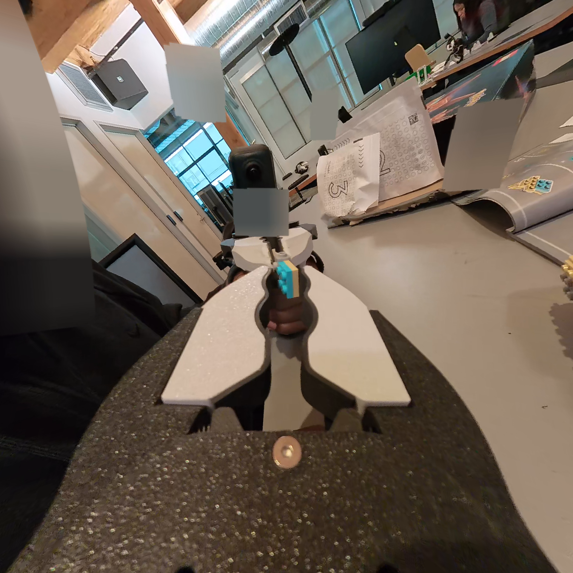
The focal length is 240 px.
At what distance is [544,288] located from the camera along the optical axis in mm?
166

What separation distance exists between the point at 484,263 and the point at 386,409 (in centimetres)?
21.5

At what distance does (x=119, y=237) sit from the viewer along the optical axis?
7.369ft

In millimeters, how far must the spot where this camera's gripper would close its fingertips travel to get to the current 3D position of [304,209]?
626

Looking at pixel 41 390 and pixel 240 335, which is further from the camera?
pixel 41 390

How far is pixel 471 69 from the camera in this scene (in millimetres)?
2180

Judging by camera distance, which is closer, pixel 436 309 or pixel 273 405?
pixel 436 309

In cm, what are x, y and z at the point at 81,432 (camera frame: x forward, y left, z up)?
(16.1, 13.7, -9.7)

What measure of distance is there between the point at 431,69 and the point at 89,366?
439.7cm

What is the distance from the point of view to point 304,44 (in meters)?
4.872

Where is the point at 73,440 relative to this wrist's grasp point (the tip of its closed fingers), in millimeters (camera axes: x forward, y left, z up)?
(10, 137, -108)

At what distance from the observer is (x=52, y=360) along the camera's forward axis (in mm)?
178

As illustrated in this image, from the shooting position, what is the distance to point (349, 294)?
4.09 inches

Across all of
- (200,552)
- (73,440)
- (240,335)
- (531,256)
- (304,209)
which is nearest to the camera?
(200,552)

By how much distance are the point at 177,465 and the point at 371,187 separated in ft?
1.453

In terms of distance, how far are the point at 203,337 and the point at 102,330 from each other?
0.207 m

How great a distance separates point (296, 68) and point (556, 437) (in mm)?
3785

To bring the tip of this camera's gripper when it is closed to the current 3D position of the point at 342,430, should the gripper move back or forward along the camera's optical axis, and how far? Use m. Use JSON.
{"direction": "back", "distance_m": 0.088}

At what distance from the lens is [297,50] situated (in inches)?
193.56

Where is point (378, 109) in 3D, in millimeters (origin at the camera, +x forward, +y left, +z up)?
(353, -136, 260)

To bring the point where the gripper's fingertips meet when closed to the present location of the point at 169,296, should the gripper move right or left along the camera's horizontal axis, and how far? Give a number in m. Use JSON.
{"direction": "left", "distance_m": 0.385}

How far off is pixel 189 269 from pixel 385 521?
335.4 centimetres

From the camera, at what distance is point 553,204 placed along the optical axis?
18.9cm

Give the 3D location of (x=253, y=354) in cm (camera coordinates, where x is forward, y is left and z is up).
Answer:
(7.6, 1.0, -2.2)

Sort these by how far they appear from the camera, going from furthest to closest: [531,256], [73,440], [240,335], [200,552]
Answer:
[531,256], [73,440], [240,335], [200,552]

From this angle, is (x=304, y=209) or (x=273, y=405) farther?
(x=304, y=209)

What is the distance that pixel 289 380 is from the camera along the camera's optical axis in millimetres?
236
